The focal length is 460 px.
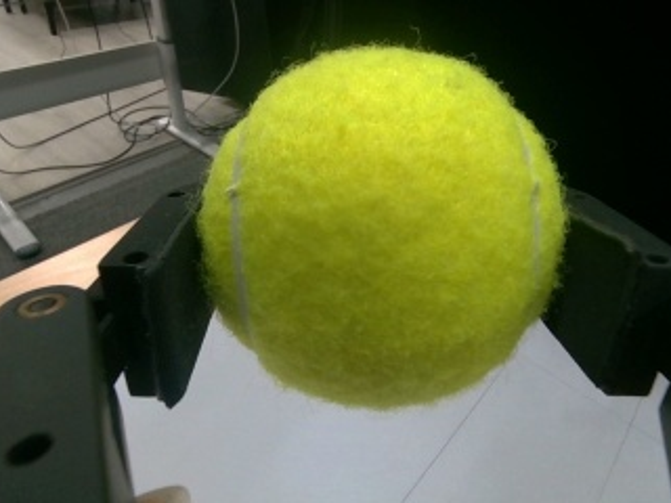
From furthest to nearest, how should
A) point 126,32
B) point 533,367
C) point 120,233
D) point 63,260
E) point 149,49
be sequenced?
point 126,32, point 149,49, point 120,233, point 63,260, point 533,367

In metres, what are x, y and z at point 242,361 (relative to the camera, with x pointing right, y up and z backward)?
(-0.072, -0.086, -0.355)

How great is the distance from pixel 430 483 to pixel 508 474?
53 mm

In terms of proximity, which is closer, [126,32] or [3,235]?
[3,235]

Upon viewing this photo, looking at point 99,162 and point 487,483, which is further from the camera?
point 99,162

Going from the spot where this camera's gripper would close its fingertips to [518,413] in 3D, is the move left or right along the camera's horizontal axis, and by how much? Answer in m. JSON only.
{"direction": "right", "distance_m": 0.129}

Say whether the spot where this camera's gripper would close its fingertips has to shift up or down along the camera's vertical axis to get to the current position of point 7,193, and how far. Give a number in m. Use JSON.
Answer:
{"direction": "up", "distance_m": 0.204}

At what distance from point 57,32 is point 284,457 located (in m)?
3.79

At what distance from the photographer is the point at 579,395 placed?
0.35m

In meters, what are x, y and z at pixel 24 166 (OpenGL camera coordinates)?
(-1.228, 0.335, -1.799)

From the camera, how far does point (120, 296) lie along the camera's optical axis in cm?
7.6

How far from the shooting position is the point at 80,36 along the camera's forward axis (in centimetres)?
309.8

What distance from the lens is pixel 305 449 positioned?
304 millimetres

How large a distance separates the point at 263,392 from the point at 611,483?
244 millimetres

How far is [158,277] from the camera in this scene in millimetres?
76

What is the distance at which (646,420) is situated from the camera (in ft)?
1.09

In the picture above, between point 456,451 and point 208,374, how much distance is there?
0.19 m

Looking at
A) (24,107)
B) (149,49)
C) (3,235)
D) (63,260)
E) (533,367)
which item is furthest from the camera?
(149,49)

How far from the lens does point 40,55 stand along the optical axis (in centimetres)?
279.9

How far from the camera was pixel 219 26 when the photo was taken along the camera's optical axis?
6.055ft

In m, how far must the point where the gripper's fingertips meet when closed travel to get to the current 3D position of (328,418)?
0.25

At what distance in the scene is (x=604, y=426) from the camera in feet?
1.08

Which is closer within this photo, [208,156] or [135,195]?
[135,195]

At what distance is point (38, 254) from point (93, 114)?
1.06 m

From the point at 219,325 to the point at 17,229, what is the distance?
4.570ft

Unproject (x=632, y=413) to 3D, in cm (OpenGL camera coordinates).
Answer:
(22.4, -12.3, -33.7)

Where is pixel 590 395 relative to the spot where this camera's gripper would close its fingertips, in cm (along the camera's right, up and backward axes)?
(19.2, -11.6, -24.1)
